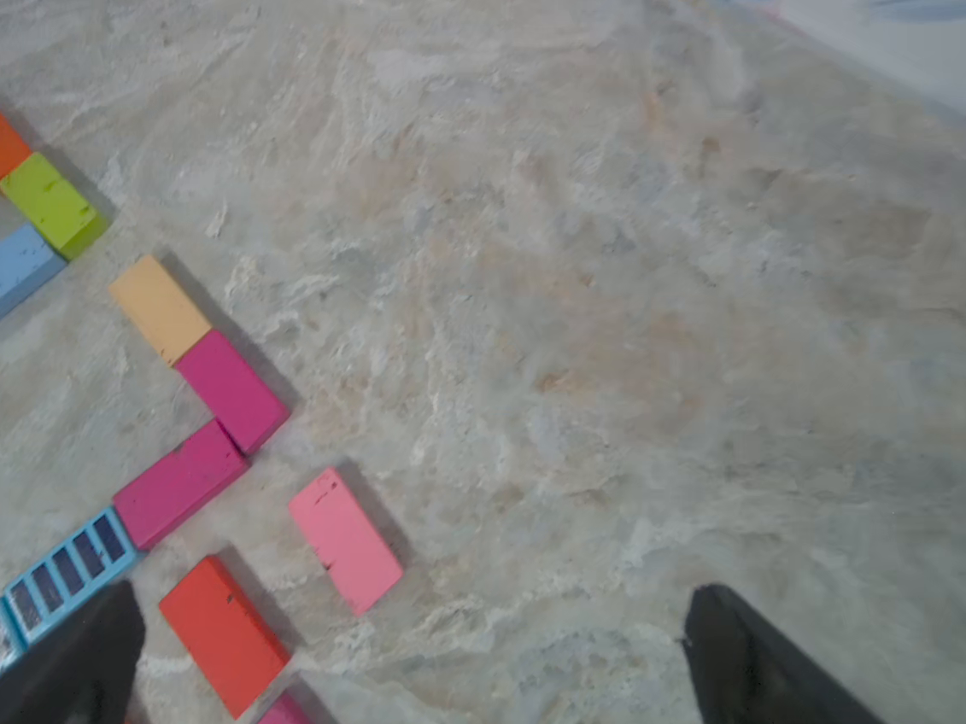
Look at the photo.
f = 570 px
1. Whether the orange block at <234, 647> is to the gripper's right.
no
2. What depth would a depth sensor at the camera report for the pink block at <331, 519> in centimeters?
It's 28.8 centimetres away.
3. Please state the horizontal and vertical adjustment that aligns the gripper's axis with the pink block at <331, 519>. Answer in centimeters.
It's 4.8 centimetres left and 13.6 centimetres down.
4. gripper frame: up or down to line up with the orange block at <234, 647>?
The gripper should go down.
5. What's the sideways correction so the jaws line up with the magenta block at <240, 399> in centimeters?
10.0 centimetres left, more or less.
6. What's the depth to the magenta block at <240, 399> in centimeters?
Around 30.6 centimetres.
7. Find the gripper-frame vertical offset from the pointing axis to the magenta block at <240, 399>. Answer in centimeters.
Go 9.7 centimetres down.
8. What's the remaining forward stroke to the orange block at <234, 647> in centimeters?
About 10.7 centimetres along the axis.
